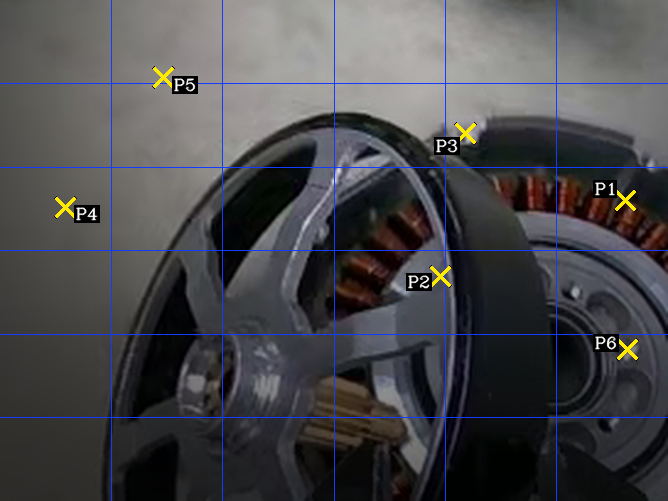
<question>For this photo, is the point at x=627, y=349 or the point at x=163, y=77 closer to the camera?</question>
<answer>The point at x=627, y=349</answer>
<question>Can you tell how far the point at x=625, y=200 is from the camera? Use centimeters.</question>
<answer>About 17.5cm</answer>
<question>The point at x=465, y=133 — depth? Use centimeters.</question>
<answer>About 17.6cm</answer>
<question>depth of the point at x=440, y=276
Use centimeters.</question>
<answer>About 10.6cm</answer>
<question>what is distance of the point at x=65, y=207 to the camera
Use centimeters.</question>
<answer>About 19.7cm</answer>
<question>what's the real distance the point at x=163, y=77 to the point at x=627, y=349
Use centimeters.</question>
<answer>About 11.7cm</answer>
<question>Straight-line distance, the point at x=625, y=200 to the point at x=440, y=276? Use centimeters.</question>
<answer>About 8.1cm</answer>
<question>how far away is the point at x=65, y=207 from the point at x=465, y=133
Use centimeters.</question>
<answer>About 8.1cm</answer>
